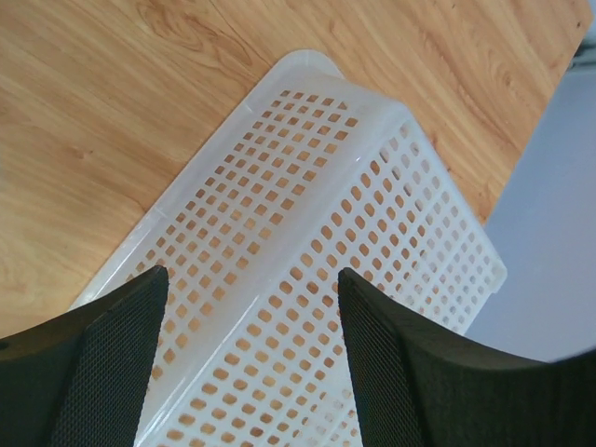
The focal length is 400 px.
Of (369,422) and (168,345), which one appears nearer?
(369,422)

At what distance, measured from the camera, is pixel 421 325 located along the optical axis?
93mm

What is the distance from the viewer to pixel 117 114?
9.57 inches

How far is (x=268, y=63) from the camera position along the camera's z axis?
0.291 metres

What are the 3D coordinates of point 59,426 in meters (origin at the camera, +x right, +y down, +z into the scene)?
(-0.044, 0.037, 0.070)

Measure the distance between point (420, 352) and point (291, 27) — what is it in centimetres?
28.0

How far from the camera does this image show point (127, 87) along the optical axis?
0.795 ft

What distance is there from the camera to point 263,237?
0.222 metres

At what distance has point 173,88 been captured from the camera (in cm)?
25.8

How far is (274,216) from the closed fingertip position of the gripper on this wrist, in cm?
8.2

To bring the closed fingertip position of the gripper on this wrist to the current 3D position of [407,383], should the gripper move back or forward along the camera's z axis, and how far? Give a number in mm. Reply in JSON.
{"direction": "back", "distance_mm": 72}

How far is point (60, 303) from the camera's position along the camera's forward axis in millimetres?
249

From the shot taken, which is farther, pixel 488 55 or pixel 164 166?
pixel 488 55

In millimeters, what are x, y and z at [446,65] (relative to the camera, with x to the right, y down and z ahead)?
(141, -151, 392)

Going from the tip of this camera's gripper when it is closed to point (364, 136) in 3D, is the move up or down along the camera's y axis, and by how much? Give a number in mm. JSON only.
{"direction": "up", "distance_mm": 68}

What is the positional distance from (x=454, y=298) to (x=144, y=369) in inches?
9.70

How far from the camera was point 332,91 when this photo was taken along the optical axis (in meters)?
0.267

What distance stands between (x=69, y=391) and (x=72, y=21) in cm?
22.5

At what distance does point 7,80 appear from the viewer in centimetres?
20.8

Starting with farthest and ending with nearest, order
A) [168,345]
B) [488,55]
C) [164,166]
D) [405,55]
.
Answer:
[488,55] → [405,55] → [164,166] → [168,345]

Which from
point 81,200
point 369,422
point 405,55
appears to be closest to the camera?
point 369,422

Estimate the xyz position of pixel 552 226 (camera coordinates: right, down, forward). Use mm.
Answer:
(298, 4, 492)

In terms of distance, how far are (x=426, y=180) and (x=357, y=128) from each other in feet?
0.200

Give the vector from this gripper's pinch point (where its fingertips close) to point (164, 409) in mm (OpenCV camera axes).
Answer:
(-49, 74, 47)

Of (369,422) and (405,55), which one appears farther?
(405,55)

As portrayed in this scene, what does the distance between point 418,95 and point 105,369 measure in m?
0.364

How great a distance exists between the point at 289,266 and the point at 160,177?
0.116 m
